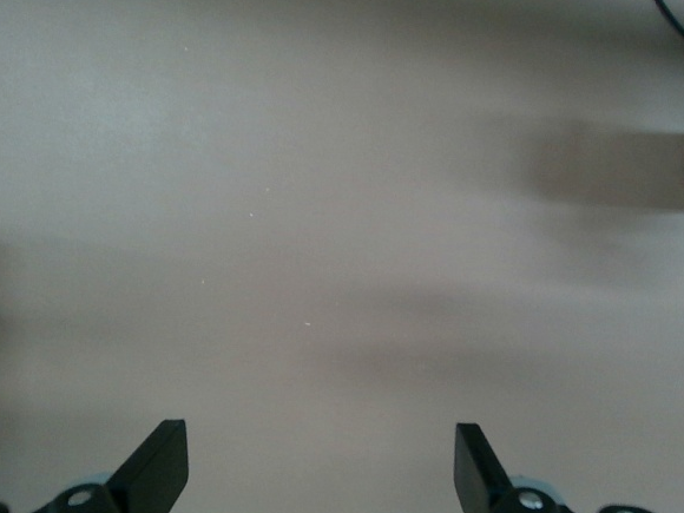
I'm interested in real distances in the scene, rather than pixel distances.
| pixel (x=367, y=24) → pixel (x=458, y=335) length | 38.3 cm. |
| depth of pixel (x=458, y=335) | 56.8 cm. |
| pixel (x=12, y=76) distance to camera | 49.6 cm. |
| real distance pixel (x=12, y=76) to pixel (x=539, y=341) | 68.1 cm. |
